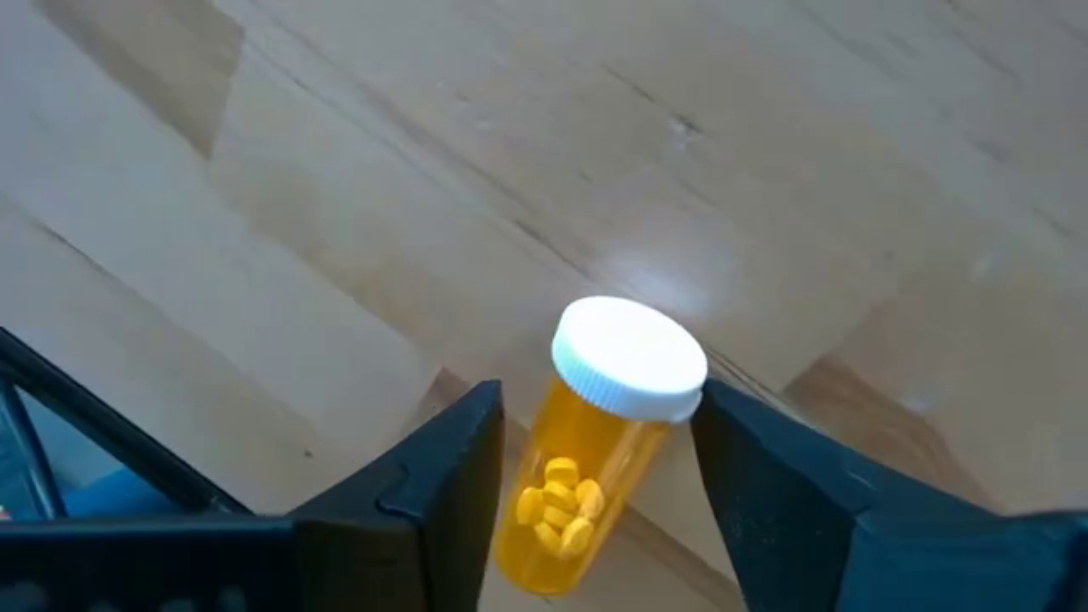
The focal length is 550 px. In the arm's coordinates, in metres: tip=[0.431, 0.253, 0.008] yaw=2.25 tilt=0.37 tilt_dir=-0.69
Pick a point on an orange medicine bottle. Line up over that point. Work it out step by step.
Orange medicine bottle: pixel (629, 359)
Spot straight below the gripper: (608, 400)
Gap right in the picture ~ 0.006 m
Gap up in the picture ~ 0.017 m
Picture right, in the arm's axes = (cos(yaw), sin(yaw)) = (cos(2.25), sin(2.25)) = (-0.628, 0.778)
Picture up, in the arm's axes = (-sin(yaw), cos(yaw)) = (-0.778, -0.628)
Move = gap right * picture right + gap up * picture up = 0.006 * (-0.628, 0.778) + 0.017 * (-0.778, -0.628) = (-0.017, -0.006) m
Goal = tip + move = (0.431, 0.253) + (-0.017, -0.006) = (0.414, 0.247) m
Length of the move = sqrt((-0.017)**2 + (-0.006)**2) = 0.018 m
Lined up to begin with (within 0.02 m)? 0.018 < 0.02, so yes
